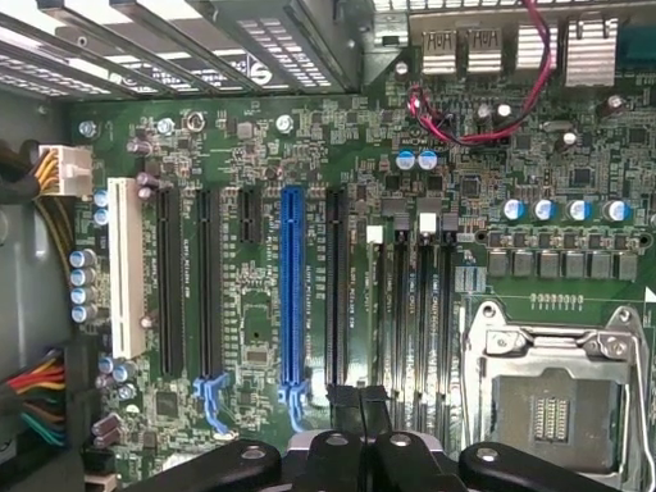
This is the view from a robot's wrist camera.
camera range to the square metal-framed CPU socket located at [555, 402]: 8.6 in.
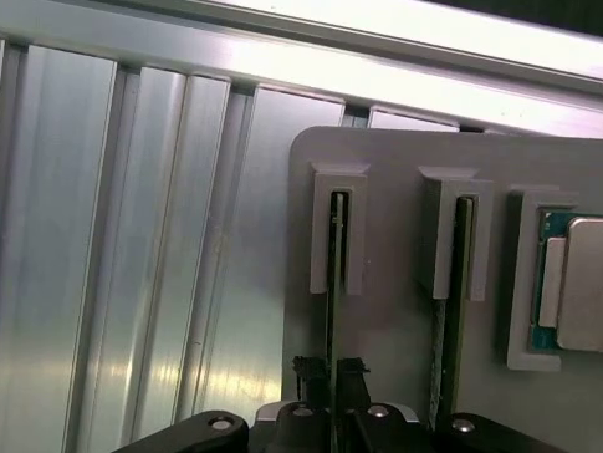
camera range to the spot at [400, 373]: 6.6 in.
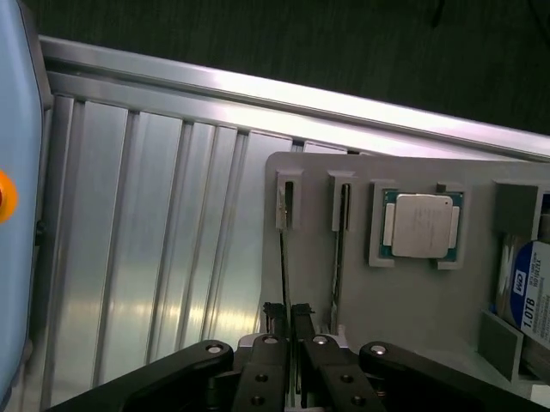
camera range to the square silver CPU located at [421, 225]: 8.8 in.
